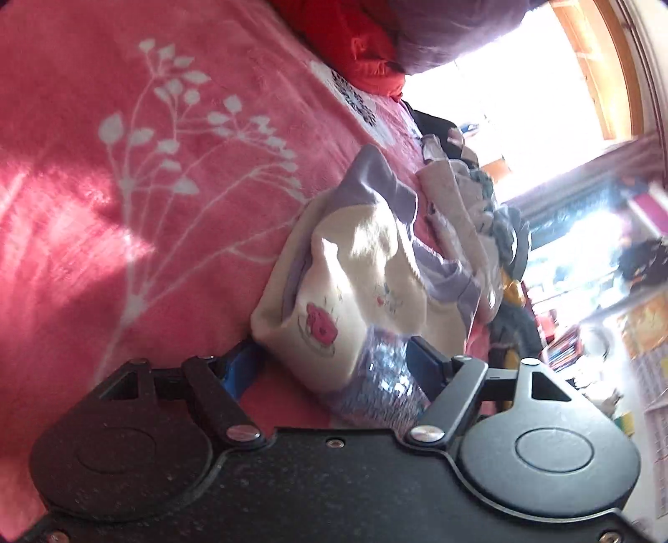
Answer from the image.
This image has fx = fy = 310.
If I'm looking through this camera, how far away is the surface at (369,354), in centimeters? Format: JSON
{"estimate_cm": 16.4}
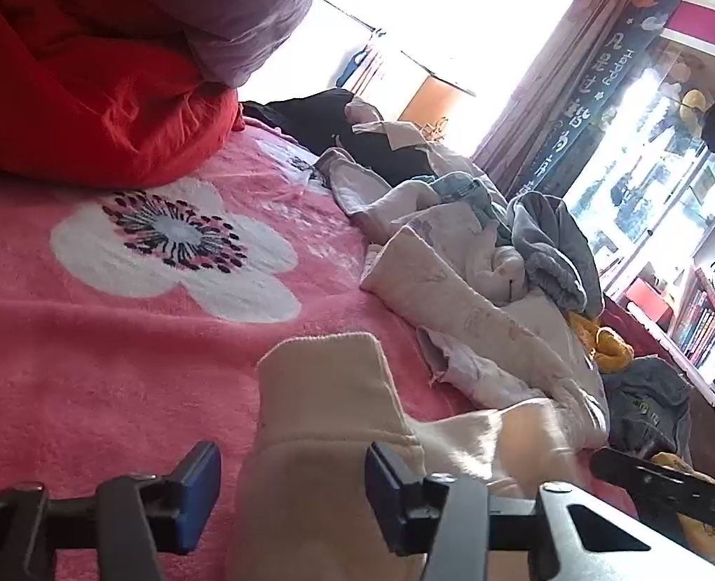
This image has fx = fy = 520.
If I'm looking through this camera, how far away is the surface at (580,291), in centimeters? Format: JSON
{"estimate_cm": 58.6}
